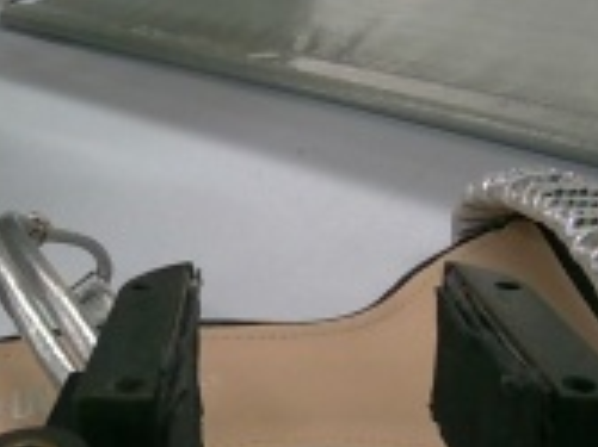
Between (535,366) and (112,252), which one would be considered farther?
(112,252)

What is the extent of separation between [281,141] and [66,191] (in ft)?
0.30

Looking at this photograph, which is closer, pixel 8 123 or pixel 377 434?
pixel 377 434

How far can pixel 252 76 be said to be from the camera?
36.5 cm

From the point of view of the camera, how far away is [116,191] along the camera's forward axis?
313 mm

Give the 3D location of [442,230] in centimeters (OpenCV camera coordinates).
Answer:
(4.9, 0.3, 27.3)

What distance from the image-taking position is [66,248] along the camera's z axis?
0.29 meters

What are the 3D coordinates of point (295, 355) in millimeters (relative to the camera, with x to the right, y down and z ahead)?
(-1, 33, 189)

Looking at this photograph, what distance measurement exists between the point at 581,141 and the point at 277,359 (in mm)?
166

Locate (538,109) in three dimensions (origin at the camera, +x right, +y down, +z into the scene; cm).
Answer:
(9.5, -4.5, 31.9)

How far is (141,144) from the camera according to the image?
33.8cm

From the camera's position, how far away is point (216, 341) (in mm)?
189

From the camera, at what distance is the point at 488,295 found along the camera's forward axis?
0.314ft

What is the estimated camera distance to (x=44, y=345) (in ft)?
0.43

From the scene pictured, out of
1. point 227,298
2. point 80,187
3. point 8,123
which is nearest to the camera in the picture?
point 227,298

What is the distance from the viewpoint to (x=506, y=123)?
309 mm

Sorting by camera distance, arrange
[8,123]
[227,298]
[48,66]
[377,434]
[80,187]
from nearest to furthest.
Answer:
[377,434] → [227,298] → [80,187] → [8,123] → [48,66]

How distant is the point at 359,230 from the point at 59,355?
0.533ft

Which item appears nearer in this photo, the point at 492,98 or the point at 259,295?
the point at 259,295

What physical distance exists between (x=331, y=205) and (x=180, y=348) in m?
0.21

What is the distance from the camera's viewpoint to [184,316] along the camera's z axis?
9.3 cm

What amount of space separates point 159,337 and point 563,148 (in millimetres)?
242

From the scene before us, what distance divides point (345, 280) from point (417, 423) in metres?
0.09
